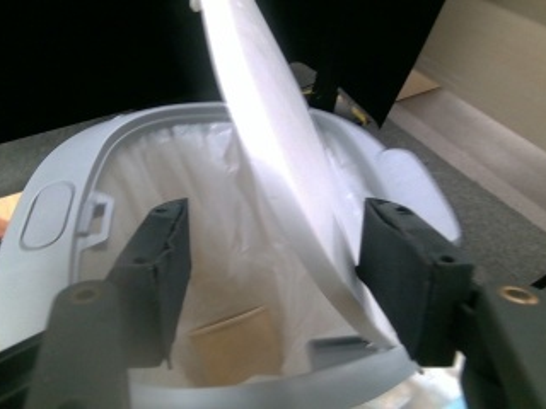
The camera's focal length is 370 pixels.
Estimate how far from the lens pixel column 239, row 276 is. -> Roughly 0.300 m from the viewpoint.
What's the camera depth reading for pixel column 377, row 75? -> The depth is 1.291 m.
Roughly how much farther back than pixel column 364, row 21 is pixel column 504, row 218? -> Around 0.405 m, I think.
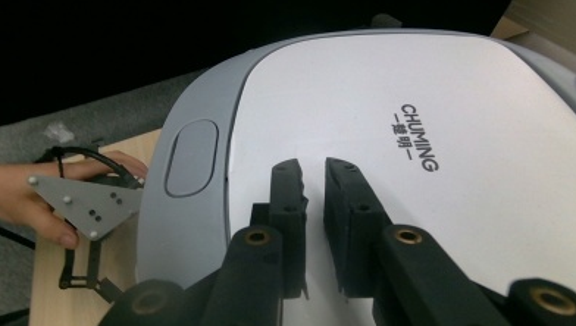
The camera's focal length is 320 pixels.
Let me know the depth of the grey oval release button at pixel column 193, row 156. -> I'd say 0.138 m.
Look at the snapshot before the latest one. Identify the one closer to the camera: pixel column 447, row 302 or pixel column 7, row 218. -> The nearer one is pixel column 447, row 302.
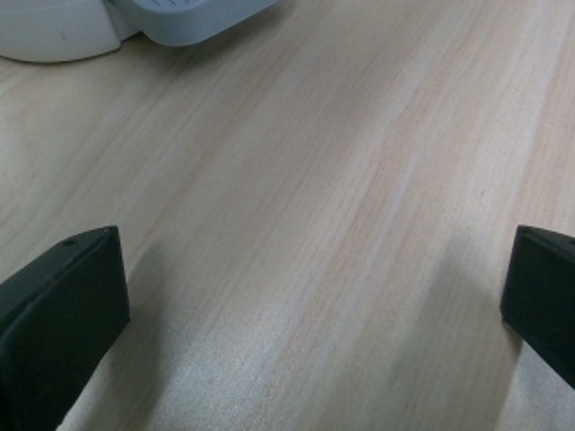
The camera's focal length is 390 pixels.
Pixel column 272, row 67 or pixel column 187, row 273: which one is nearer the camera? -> Pixel column 187, row 273 is the nearer one.
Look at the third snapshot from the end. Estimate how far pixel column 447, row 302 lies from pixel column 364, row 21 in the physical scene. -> Best guess: 1.199 m.
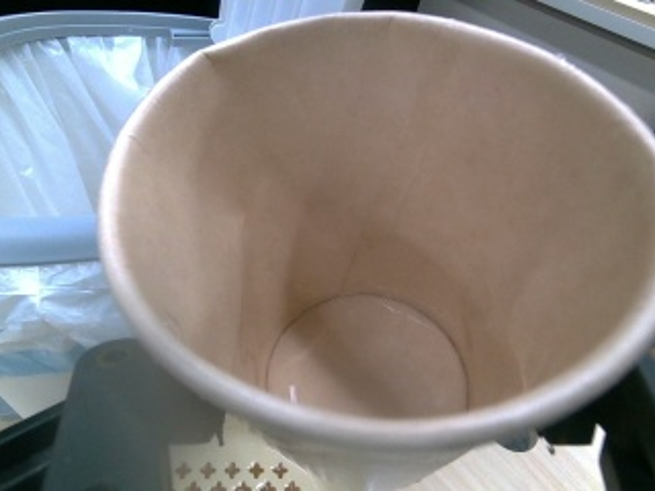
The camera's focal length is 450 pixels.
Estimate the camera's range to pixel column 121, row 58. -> About 0.263 m.
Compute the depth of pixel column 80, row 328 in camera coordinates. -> Pixel column 80, row 328 sits about 0.146 m away.
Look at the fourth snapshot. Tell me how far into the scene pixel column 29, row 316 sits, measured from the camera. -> That's 0.141 m.
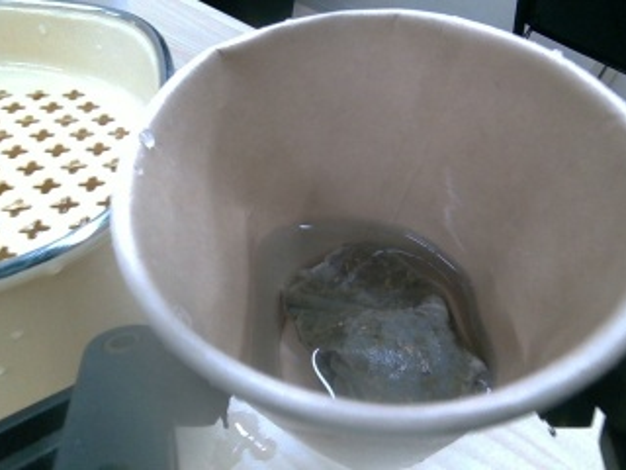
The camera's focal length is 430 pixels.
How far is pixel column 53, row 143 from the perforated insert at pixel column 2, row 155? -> Best guess: 0.015 m.
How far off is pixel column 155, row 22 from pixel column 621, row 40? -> About 0.691 m.
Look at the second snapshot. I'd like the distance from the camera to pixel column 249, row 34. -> 1.250 m.
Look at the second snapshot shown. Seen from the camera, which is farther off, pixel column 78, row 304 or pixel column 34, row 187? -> I think pixel column 78, row 304.
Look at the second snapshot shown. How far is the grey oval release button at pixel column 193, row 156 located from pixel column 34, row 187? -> 0.195 m or so.
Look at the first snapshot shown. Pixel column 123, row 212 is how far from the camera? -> Around 0.234 m.
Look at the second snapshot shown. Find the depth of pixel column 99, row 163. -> About 0.321 m.
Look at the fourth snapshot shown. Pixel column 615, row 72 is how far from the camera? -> About 1.300 m from the camera.
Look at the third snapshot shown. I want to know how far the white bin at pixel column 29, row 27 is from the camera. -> The depth is 0.117 m.
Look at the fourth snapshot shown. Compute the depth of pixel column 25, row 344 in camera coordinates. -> Close to 0.147 m.
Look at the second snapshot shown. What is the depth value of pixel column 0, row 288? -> Estimated at 1.081 m.
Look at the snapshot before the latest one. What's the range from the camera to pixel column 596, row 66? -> About 1.328 m.
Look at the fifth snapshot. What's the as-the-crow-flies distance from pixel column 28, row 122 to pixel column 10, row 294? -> I'd say 0.098 m.
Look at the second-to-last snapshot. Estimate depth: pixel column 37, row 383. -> Its depth is about 0.203 m.
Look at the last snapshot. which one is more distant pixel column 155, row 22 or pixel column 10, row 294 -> It's pixel column 155, row 22.
